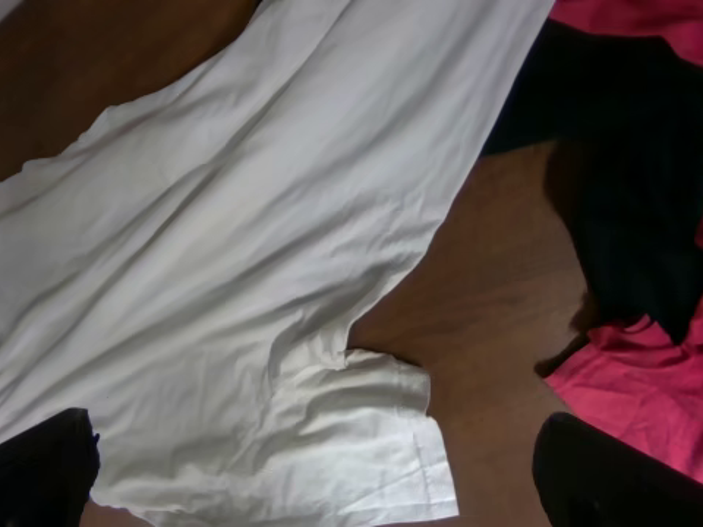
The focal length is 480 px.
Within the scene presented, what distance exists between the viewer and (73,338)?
430mm

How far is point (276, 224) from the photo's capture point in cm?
37.6

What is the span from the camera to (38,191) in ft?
1.382

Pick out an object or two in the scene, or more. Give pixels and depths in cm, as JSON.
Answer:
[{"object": "shirt", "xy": [217, 264], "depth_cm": 39.1}, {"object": "black garment", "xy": [627, 174], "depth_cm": 30.7}]

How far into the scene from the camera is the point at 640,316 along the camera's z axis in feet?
1.063

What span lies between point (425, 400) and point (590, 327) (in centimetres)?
13.3

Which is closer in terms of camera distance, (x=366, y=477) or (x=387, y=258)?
(x=387, y=258)

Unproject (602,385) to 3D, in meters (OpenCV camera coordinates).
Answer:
(0.176, 0.086, 0.348)

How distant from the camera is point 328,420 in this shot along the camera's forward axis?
0.396m

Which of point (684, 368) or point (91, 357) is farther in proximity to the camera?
point (91, 357)

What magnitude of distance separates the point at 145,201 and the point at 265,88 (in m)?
0.146

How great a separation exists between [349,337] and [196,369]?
142 millimetres

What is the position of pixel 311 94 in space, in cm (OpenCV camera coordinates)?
(-3.1, -12.7, 35.5)

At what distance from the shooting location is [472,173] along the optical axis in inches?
13.89

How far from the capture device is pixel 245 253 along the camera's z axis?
0.385 metres

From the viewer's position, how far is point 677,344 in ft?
1.051

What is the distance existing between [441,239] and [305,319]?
4.98 inches

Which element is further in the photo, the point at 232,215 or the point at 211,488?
the point at 211,488
